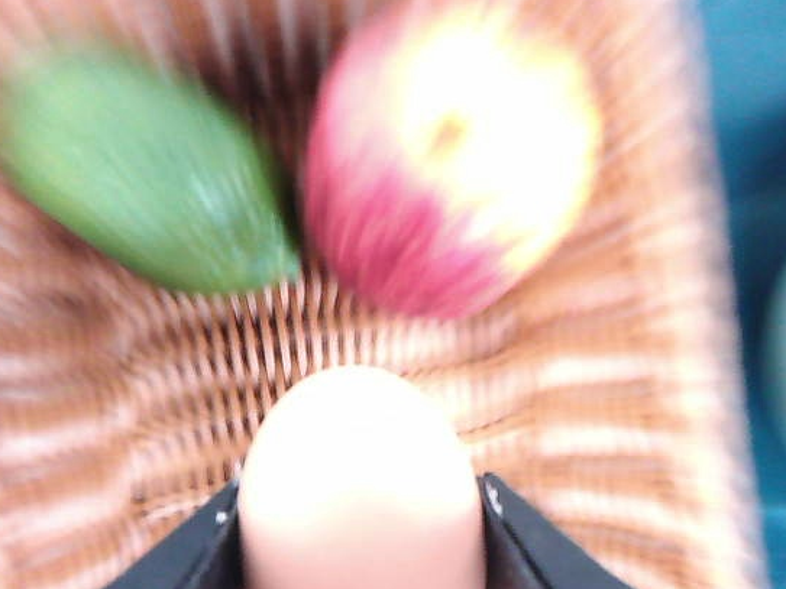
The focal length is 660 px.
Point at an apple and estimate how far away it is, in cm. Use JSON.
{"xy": [455, 138], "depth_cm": 15.8}
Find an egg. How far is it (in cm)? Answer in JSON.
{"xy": [361, 513], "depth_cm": 9.4}
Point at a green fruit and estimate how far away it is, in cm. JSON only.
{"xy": [120, 148], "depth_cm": 16.4}
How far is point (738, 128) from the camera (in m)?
0.25
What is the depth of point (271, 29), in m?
0.20
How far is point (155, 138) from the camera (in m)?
0.17
